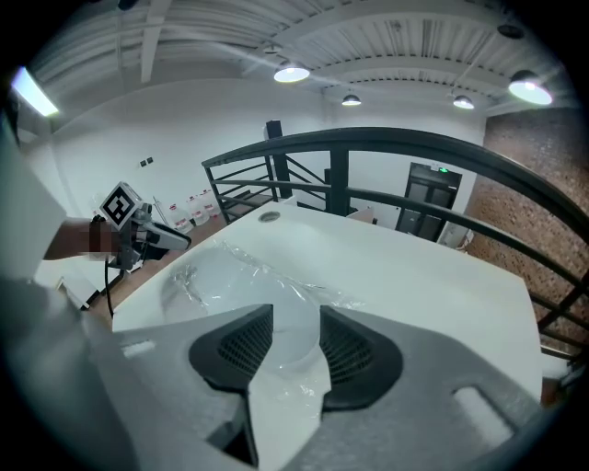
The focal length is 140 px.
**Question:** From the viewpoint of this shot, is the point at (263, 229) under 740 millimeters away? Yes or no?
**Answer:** yes

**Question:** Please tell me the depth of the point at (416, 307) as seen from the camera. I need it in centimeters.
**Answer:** 14.6 centimeters

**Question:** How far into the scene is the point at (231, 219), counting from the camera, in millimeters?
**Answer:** 1689 millimeters

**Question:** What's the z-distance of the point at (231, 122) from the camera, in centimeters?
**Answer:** 210.7 centimeters

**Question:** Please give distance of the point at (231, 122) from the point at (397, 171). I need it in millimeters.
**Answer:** 4612 millimeters

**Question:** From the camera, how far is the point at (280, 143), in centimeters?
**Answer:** 55.5 centimeters

